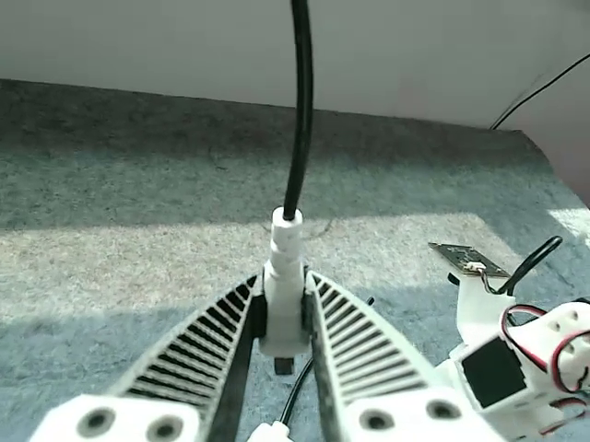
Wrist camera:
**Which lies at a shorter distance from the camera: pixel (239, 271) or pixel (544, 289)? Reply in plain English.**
For pixel (239, 271) versus pixel (544, 289), closer to the camera is pixel (239, 271).

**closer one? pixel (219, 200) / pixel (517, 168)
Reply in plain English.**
Between pixel (219, 200) and pixel (517, 168), the lens is nearest to pixel (219, 200).

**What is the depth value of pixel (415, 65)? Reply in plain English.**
Pixel (415, 65) lies at roughly 21.1 inches from the camera.

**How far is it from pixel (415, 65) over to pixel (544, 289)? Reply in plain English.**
The Euclidean distance from pixel (415, 65) to pixel (544, 289) measures 12.2 inches.

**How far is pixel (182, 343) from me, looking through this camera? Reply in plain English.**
Relative to the camera, pixel (182, 343) sits at a depth of 3.7 inches.

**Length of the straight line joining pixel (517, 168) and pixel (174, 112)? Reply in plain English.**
The vector from pixel (517, 168) to pixel (174, 112) has a length of 19.9 inches.

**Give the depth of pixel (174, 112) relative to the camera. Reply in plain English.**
The distance between the lens and pixel (174, 112) is 17.7 inches.

